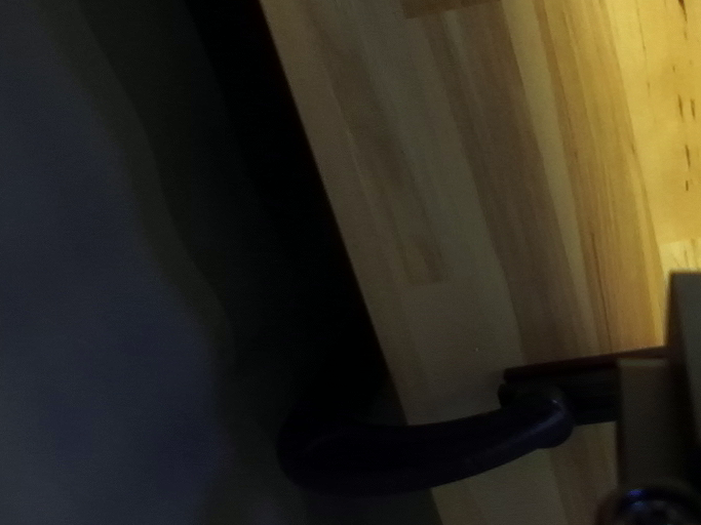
> Calculate the distance from the surface at column 426, row 470 to the surface at column 241, row 313. Answer in inches. Tell me briefly.
Approximately 6.0 inches.
> how far between the surface at column 145, row 320 and the surface at column 67, row 257
Answer in inches. Tell me briefly.
roughly 1.8 inches
> For this image, determine the depth of the surface at column 145, row 320. Answer in inches. Answer in a sentence.
The surface at column 145, row 320 sits about 18.8 inches away.
